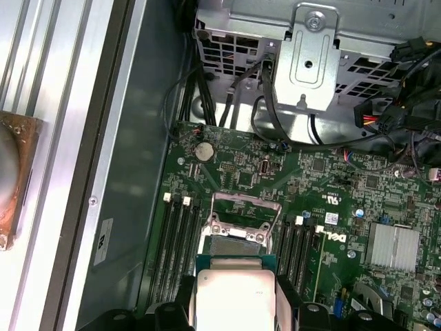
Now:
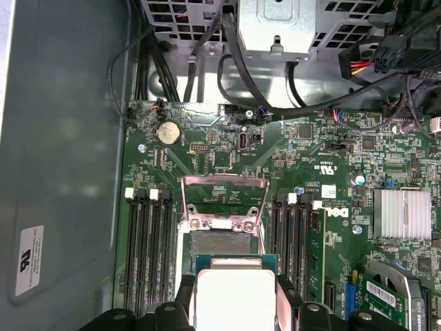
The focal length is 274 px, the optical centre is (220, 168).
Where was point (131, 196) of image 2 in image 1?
[168, 200]
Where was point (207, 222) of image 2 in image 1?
[226, 229]
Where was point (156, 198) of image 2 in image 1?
[187, 204]
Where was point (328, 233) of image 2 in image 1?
[326, 253]
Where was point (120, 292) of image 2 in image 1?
[148, 275]
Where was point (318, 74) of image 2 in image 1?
[337, 116]
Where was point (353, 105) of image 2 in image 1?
[364, 147]
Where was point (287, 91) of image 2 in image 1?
[308, 127]
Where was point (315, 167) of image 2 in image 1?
[322, 196]
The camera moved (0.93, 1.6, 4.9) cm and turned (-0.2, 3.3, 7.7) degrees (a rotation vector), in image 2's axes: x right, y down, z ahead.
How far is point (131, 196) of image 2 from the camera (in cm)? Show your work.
In image 1: (168, 200)
Lens distortion: small
Without the rotation = (168, 200) rotated by (0.2, -3.3, -7.7) degrees = (156, 207)
Parallax in x = 156 - 131 = 25 px
Pixels from centre = 156 - 220 = -64 px
Depth = (focal length * move right - pixels from centre * move ahead) / parallax = (274 * 0.93 - (-64) * 4.9) / 25 = (254.82 - (-313.6)) / 25 = 568.42 / 25 = 22.7 cm
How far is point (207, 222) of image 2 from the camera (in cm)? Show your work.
In image 1: (226, 229)
Lens distortion: small
Without the rotation = (226, 229) rotated by (0.2, -3.3, -7.7) degrees = (218, 228)
Parallax in x = 218 - 207 = 11 px
Pixels from centre = 218 - 220 = -2 px
Depth = (focal length * move right - pixels from centre * move ahead) / parallax = (274 * 0.93 - (-2) * 4.9) / 11 = (254.82 - (-9.8)) / 11 = 264.62 / 11 = 24.1 cm
